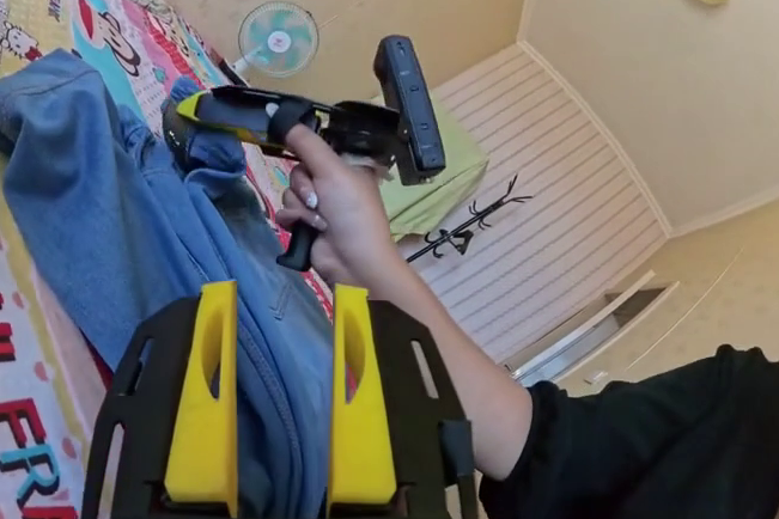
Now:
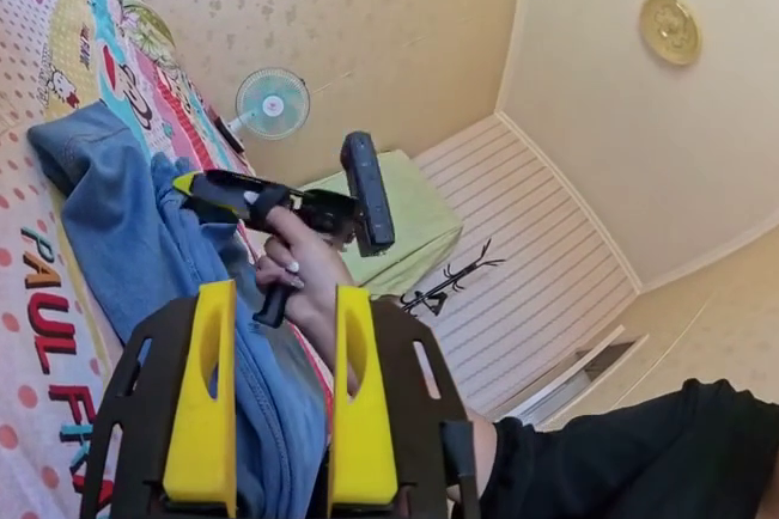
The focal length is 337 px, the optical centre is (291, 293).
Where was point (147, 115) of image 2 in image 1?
[134, 61]
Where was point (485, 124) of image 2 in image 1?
[507, 54]
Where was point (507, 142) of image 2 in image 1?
[532, 73]
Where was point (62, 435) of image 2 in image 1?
[2, 464]
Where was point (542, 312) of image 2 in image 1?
[571, 252]
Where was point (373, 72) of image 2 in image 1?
[385, 1]
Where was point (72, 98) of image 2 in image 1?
[32, 52]
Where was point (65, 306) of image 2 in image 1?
out of view
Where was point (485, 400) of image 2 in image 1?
[511, 341]
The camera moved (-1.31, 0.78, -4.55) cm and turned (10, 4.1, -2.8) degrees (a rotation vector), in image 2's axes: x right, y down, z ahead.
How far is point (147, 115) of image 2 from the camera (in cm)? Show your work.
Same point in image 1: (134, 61)
Lens distortion: too large to triangulate
Estimated depth ~ 51.3 cm
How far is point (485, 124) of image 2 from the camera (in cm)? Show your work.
Same point in image 1: (507, 54)
Lens distortion: too large to triangulate
Estimated depth ~ 242.8 cm
